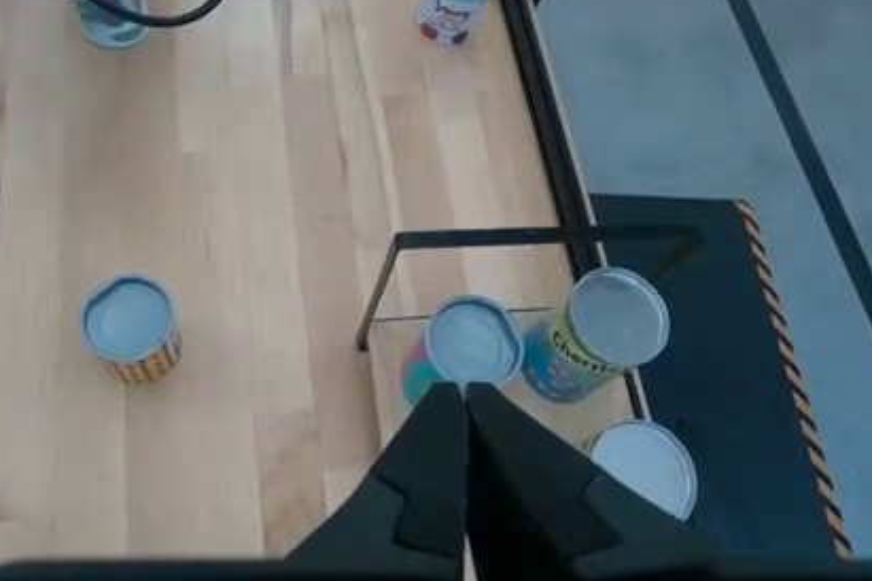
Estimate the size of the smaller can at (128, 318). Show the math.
Real size ≈ 7.6 cm
Edge pixels: (109, 280), (156, 375)
Size in the image = √((156 - 109)² + (375 - 280)²) = 106 px
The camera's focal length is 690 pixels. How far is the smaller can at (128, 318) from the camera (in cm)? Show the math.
Distance from the camera = focal length × real size / size in the image = 690 × 7.6 / 106 = 49.5 cm
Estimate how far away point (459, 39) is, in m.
0.693
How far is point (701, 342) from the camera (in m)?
1.580
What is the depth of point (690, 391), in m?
1.530
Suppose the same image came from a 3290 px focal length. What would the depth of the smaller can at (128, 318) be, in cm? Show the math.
Distance from the camera = focal length × real size / size in the image = 3290 × 7.6 / 106 = 235.9 cm
